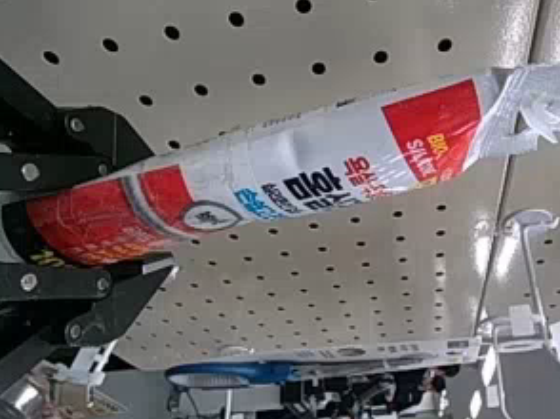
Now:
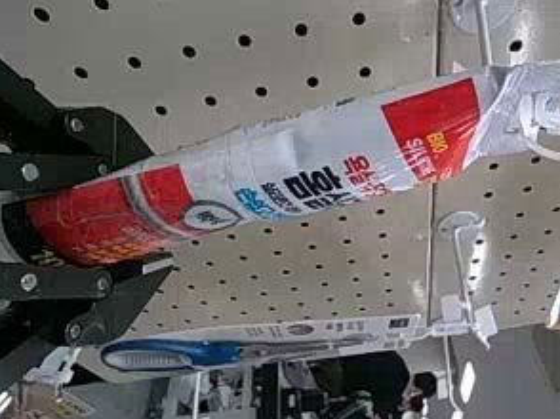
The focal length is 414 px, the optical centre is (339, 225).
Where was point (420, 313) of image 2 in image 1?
[469, 314]
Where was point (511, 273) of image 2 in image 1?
out of view
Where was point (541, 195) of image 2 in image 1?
out of view
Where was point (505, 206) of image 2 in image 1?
out of view
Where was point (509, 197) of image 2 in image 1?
out of view
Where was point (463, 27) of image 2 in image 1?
out of view
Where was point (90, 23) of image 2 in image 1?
out of view
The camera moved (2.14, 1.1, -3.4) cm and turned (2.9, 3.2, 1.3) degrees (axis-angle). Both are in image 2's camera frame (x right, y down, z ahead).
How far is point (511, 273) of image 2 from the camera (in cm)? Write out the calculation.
Same point in image 1: out of view, so can't triangulate
Estimated depth ~ 39.4 cm
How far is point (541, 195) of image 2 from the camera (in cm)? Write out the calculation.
Same point in image 1: out of view, so can't triangulate
Estimated depth ~ 31.2 cm
